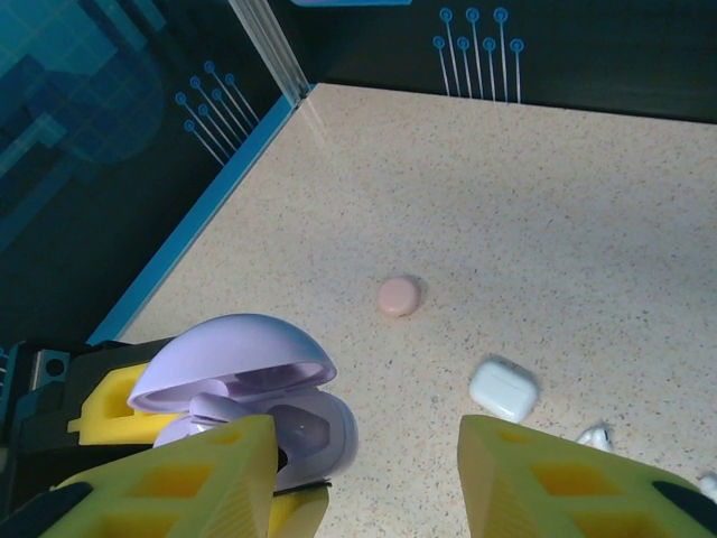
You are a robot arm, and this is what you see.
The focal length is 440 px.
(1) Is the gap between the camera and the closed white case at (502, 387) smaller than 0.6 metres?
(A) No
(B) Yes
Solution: (B)
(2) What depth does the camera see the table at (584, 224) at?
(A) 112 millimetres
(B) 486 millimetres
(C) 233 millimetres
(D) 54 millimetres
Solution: (B)
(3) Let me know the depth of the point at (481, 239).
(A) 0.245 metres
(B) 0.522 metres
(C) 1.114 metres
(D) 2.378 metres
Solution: (B)
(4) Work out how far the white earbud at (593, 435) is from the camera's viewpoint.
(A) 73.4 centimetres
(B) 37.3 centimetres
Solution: (B)
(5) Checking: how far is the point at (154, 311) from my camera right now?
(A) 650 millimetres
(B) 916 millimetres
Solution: (A)
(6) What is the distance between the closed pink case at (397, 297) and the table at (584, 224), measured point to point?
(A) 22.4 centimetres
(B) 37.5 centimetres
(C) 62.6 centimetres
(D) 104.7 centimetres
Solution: (A)
